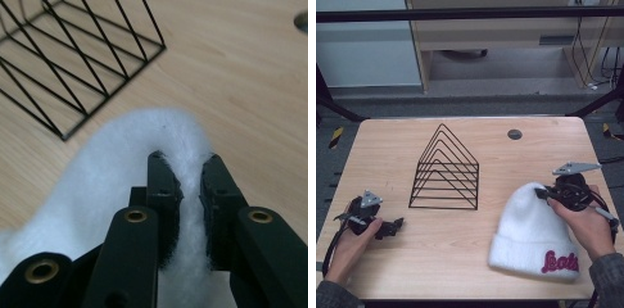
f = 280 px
[request] What's the z-distance of the rack located at [60, 58] from the camera? [centimetres]
[reply] The camera is 33 centimetres from the rack located at [60, 58].
[request] Judge whether the surface at [31, 244] lies more than 50 centimetres away from the camera. Answer yes or no.
[reply] no
[request] Depth reading at the surface at [202, 284]? [centimetres]
[reply] I'd estimate 9 centimetres.
[request] Is the surface at [185, 172] more than 4 centimetres from where the picture was taken? Answer yes or no.
[reply] yes
